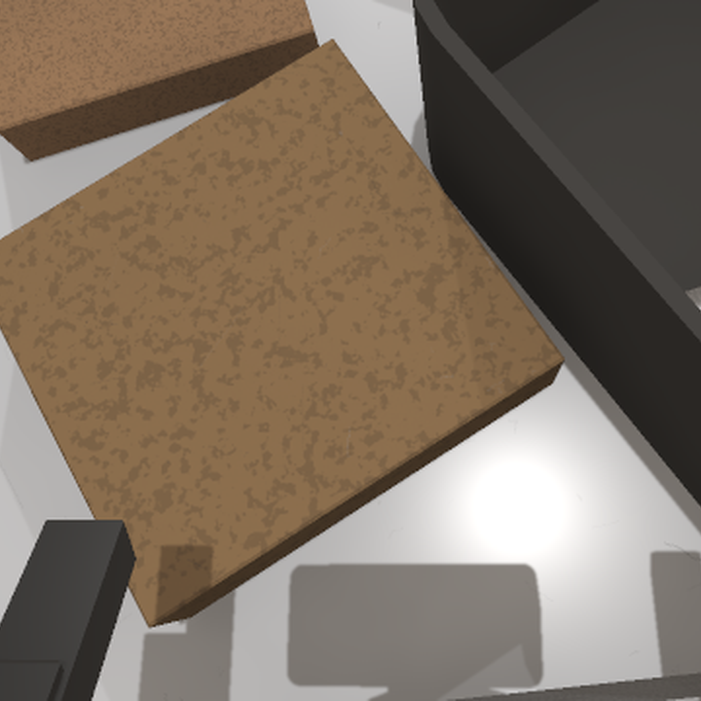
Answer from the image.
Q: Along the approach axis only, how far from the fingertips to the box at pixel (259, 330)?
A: 0.078 m.
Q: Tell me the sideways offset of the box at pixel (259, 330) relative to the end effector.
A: 0.045 m left.
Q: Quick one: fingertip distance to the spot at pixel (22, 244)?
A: 0.152 m.
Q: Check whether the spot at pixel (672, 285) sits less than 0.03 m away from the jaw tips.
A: No.
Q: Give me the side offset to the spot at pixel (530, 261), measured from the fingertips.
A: 0.026 m right.
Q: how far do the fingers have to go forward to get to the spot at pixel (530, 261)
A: 0.093 m.
